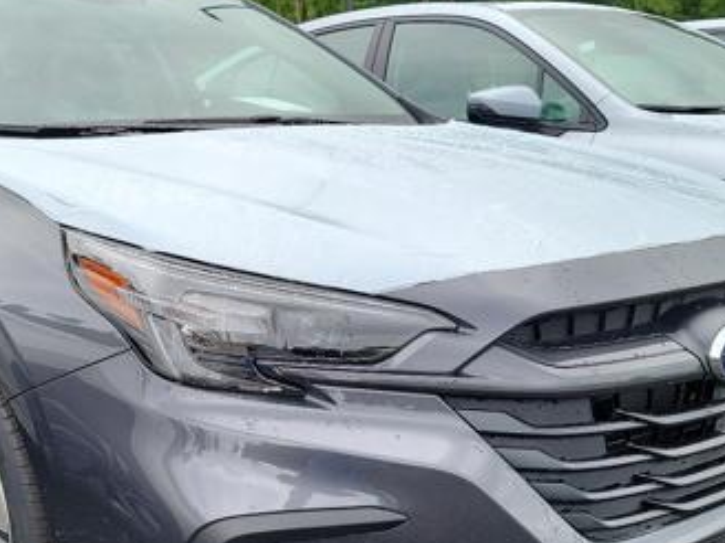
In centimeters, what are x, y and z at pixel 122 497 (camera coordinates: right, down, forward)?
(-38, 35, 164)

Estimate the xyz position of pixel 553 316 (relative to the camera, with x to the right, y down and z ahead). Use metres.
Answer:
(0.29, 0.07, 1.72)

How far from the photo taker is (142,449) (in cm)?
163

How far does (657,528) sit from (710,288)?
0.43 meters

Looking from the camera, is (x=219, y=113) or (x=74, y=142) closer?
(x=74, y=142)

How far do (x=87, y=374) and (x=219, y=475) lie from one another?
12.2 inches

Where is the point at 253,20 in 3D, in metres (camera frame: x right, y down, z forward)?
(-0.35, -0.78, 3.45)

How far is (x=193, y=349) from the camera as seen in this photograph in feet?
5.48

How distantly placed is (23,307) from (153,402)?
14.5 inches

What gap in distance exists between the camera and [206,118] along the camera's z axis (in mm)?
2688

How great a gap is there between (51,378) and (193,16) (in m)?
1.73

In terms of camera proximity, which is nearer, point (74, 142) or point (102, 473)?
point (102, 473)

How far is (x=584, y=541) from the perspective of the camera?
1.69 m

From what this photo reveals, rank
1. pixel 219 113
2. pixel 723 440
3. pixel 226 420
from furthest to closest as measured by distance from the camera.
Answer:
pixel 219 113 → pixel 723 440 → pixel 226 420

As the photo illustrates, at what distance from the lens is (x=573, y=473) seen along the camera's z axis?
1.71 metres

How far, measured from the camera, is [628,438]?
70.5 inches

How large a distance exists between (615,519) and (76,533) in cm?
88

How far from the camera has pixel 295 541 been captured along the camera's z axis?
158cm

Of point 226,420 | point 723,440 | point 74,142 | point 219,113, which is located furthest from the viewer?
point 219,113

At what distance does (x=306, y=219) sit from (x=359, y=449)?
45cm

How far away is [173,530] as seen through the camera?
5.18ft

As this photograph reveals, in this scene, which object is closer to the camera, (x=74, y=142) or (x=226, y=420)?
(x=226, y=420)

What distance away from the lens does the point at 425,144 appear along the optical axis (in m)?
2.62
